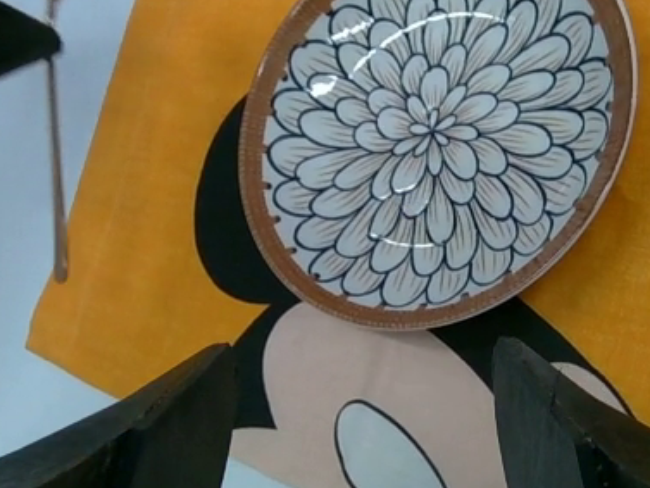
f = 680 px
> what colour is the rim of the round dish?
The rim is brown.
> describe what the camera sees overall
A round dish with a petal pattern sits on a cloth printed with part of a cartoon character, on a pale surface. Dark gripper fingers come in at the bottom corners. At the upper left there's a thin metallic item and a dark object cut off by the frame.
> Tell me which of the plate at (437,118) and the point at (56,109) sits nearer to the lens. Tell me briefly.
I'd say the plate.
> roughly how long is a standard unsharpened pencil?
About 19 cm.
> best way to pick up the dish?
Grip the rim gently, keep it level.
